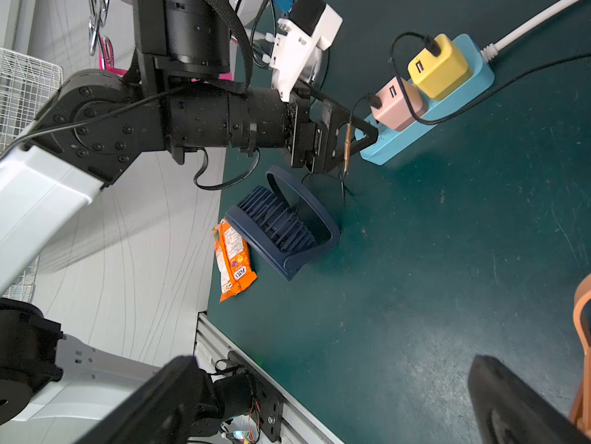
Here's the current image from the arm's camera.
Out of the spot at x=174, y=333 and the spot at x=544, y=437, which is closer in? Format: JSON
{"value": "spot at x=544, y=437"}
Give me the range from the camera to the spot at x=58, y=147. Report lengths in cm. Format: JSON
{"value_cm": 23.5}
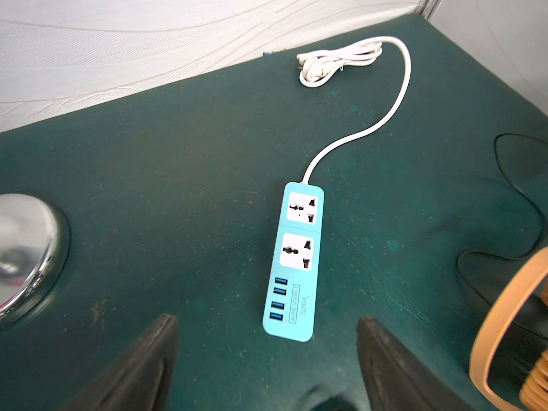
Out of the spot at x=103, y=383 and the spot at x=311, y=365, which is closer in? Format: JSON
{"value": "spot at x=103, y=383"}
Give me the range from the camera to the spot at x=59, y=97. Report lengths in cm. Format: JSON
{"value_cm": 34.6}
